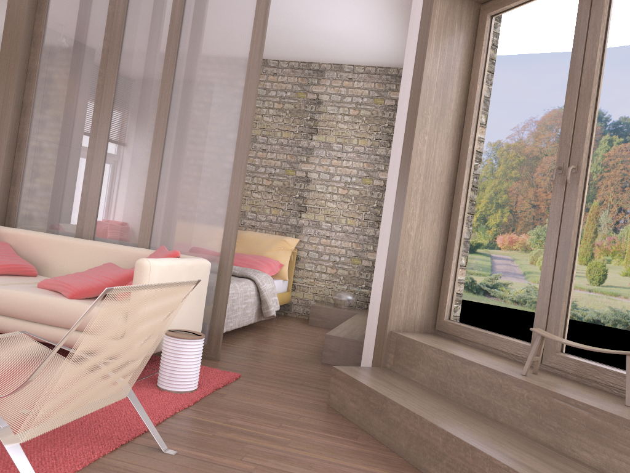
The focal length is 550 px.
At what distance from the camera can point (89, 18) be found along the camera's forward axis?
4578 mm

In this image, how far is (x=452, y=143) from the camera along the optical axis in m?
3.70

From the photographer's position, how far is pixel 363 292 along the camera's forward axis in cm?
670

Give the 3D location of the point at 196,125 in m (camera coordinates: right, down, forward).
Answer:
(-0.92, -0.86, 4.22)

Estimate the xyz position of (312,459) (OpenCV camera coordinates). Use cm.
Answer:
(-1, 102, 250)

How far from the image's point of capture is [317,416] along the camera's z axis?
312cm

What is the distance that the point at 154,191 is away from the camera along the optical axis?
4.26m

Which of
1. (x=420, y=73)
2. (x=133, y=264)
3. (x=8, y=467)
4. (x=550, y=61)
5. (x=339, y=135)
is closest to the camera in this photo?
(x=8, y=467)

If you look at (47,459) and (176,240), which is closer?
(47,459)

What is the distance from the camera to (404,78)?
3.81 metres

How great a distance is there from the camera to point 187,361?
3.15 m

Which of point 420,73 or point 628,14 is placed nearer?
point 628,14

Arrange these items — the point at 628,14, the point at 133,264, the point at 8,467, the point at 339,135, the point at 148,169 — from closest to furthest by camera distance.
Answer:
1. the point at 8,467
2. the point at 628,14
3. the point at 133,264
4. the point at 148,169
5. the point at 339,135

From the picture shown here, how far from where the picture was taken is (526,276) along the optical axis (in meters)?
3.11

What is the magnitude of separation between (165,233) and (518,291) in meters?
2.60

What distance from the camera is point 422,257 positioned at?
3.65 meters

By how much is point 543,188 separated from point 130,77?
10.7 feet

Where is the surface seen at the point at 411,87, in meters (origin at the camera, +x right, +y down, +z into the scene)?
(0.65, -1.00, 3.67)

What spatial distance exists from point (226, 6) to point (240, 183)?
4.51 ft

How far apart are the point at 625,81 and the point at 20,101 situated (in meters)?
4.52

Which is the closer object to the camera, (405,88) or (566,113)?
(566,113)

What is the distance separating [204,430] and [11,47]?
3.78 metres

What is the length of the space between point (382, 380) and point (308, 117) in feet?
14.6
